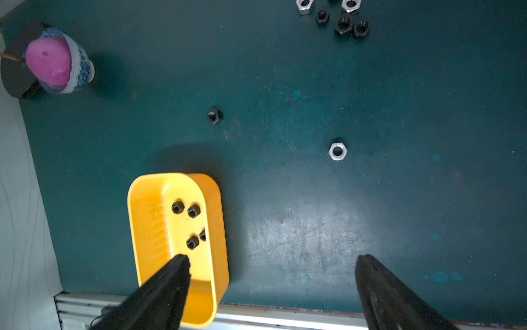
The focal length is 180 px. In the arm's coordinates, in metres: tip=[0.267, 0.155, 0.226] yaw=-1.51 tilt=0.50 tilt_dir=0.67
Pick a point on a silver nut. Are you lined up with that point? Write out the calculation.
Silver nut: at (337, 155)
Where the gripper would land: (306, 188)
Offset right in the image ~ 0.046 m
Offset up in the image ~ 0.050 m
Image right, in the arm's axes = (cos(yaw), sin(yaw)) = (cos(-1.51), sin(-1.51)) = (0.061, -0.998)
Image up, in the arm's axes = (-sin(yaw), cos(yaw)) = (0.998, 0.061)
Move = offset right * image right + offset up * image up = 0.046 * (0.061, -0.998) + 0.050 * (0.998, 0.061) = (0.053, -0.043) m
Target = tip + move = (0.267, 0.155) + (0.053, -0.043) = (0.320, 0.112) m
Distance to move = sqrt(0.053**2 + (-0.043)**2) = 0.068 m
Lined up (within 0.02 m)? 0.068 >= 0.02, so no
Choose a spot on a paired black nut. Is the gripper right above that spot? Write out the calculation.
Paired black nut: at (215, 116)
Where the gripper would land: (306, 188)
Offset right in the image ~ -0.163 m
Offset up in the image ~ 0.113 m
Image right, in the arm's axes = (cos(yaw), sin(yaw)) = (cos(-1.51), sin(-1.51)) = (0.061, -0.998)
Image up, in the arm's axes = (-sin(yaw), cos(yaw)) = (0.998, 0.061)
Move = offset right * image right + offset up * image up = -0.163 * (0.061, -0.998) + 0.113 * (0.998, 0.061) = (0.103, 0.170) m
Target = tip + move = (0.267, 0.155) + (0.103, 0.170) = (0.370, 0.325) m
Distance to move = sqrt(0.103**2 + 0.170**2) = 0.199 m
Lined up (within 0.02 m)? 0.199 >= 0.02, so no
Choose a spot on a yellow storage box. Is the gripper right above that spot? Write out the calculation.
Yellow storage box: at (165, 229)
Where the gripper would land: (306, 188)
Offset right in the image ~ -0.289 m
Offset up in the image ~ -0.101 m
Image right, in the arm's axes = (cos(yaw), sin(yaw)) = (cos(-1.51), sin(-1.51)) = (0.061, -0.998)
Image up, in the arm's axes = (-sin(yaw), cos(yaw)) = (0.998, 0.061)
Move = offset right * image right + offset up * image up = -0.289 * (0.061, -0.998) + (-0.101) * (0.998, 0.061) = (-0.118, 0.282) m
Target = tip + move = (0.267, 0.155) + (-0.118, 0.282) = (0.149, 0.437) m
Distance to move = sqrt((-0.118)**2 + 0.282**2) = 0.306 m
Lined up (within 0.02 m)? 0.306 >= 0.02, so no
